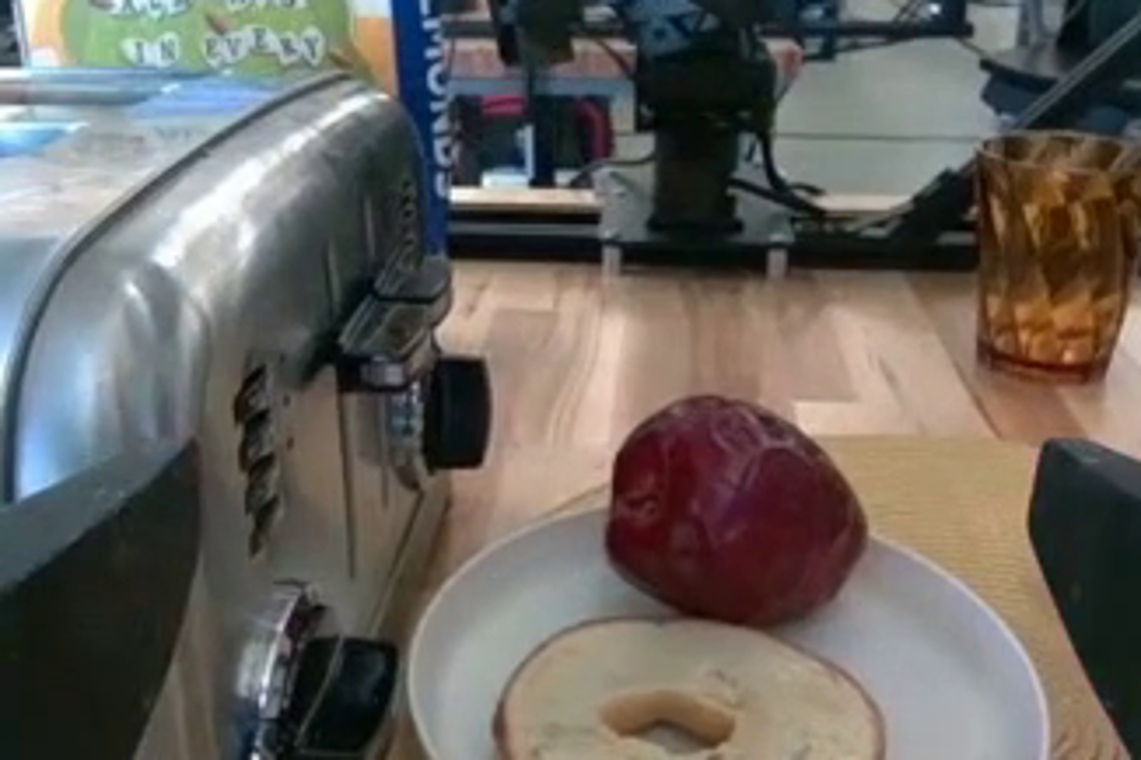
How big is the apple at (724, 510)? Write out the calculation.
Physical size ≈ 8.4 cm
Edges: (616, 457), (847, 572)
Apparent size = √((847 − 616)² + (572 − 457)²) = 258 px
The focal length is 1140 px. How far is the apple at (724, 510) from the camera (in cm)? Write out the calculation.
Distance = focal length × physical size ÷ apparent size = 1140 × 8.4 ÷ 258 = 37.1 cm
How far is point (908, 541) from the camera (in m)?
0.438
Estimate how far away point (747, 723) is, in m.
0.313
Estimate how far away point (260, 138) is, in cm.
28.5
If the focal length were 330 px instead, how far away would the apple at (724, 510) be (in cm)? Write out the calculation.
Distance = focal length × physical size ÷ apparent size = 330 × 8.4 ÷ 258 = 10.7 cm
